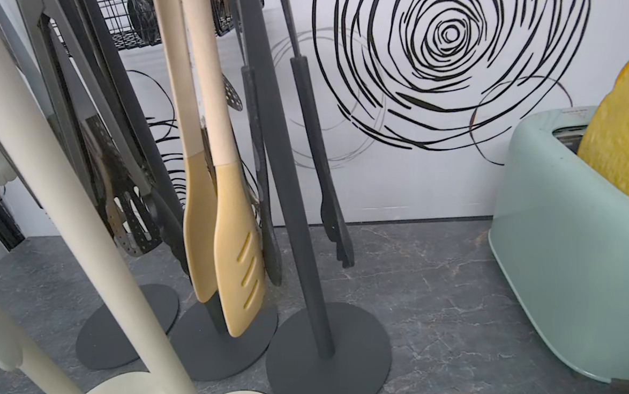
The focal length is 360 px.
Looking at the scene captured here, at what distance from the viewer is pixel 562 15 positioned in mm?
449

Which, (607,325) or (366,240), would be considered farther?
(366,240)

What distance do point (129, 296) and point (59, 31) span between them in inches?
6.16

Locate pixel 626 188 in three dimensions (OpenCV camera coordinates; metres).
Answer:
(0.246, -0.005, 0.293)

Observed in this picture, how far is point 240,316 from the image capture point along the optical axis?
21.1 cm

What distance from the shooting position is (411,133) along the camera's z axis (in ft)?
1.792

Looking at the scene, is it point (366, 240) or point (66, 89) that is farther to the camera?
point (366, 240)

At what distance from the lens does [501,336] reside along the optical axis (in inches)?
14.86

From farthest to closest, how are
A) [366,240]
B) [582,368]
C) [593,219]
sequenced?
[366,240]
[582,368]
[593,219]

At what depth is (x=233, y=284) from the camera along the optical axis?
0.203m

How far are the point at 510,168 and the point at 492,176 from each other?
0.147 metres

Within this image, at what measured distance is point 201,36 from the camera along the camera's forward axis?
17.6cm

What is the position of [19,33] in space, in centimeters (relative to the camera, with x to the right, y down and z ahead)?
(-18.6, -9.5, 23.1)

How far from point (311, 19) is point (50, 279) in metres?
0.582

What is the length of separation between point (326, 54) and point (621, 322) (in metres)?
0.426

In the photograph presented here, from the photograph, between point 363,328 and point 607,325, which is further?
point 363,328

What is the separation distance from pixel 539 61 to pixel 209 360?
0.531 meters

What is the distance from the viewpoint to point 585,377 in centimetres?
32.9

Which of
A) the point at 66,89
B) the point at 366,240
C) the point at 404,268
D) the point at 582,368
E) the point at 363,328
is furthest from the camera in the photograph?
the point at 366,240

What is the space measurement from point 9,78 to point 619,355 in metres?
0.431

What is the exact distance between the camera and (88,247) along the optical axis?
0.177 metres

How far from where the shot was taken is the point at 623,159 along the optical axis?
29.9 cm

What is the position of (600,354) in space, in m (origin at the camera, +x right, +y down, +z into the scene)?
(0.240, 0.124, 0.298)
